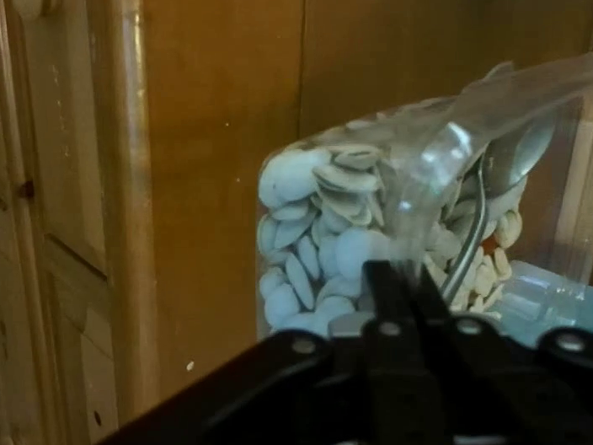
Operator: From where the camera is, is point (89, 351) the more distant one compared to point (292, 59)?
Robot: Yes
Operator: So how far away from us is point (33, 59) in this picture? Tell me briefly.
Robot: About 16.4 in.
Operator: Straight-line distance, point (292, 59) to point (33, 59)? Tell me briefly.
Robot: Best guess: 8.8 in.
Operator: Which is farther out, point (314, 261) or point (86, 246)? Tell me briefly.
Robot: Looks like point (86, 246).
